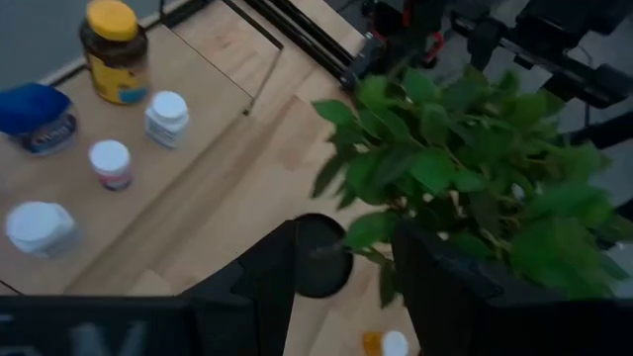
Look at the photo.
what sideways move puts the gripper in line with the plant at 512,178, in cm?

12.8 centimetres right.

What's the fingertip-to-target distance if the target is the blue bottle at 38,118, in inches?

approx 15.4 inches

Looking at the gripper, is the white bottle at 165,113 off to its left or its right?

Looks like left.

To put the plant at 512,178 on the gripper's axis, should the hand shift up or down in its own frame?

It's down in the gripper's frame.

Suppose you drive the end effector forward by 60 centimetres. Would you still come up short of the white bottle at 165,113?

nope

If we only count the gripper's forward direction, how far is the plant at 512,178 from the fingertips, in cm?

About 11.8 centimetres, forward only.

